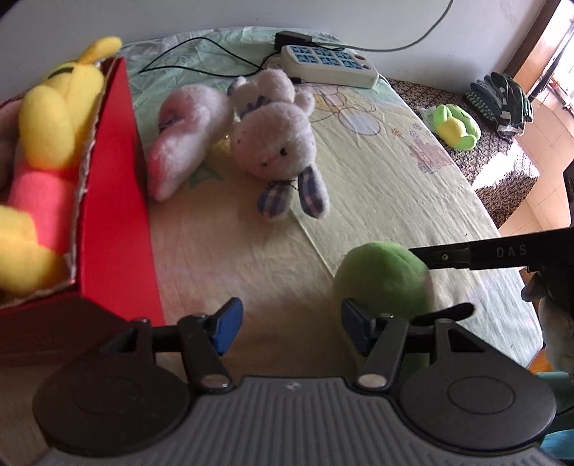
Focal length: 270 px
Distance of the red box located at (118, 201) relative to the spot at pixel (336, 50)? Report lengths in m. Roughly 0.478 meters.
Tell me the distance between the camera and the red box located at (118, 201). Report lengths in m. Roughly 0.132 meters.
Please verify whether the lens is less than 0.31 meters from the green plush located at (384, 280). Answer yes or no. Yes.
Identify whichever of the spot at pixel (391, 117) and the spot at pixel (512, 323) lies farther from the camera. The spot at pixel (391, 117).
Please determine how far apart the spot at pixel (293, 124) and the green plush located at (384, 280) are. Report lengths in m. Roughly 0.146 meters.
